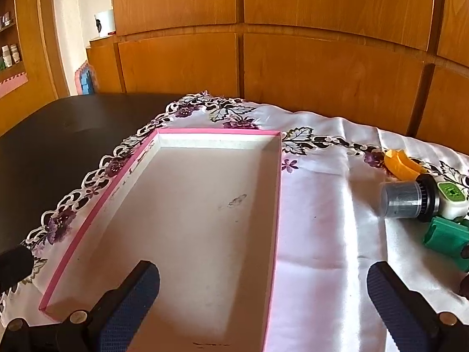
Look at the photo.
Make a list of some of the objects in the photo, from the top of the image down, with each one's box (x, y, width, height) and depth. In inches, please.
1. white mug: [94, 9, 22, 28]; 23.8 in
2. orange plastic toy: [384, 149, 43, 32]; 12.8 in

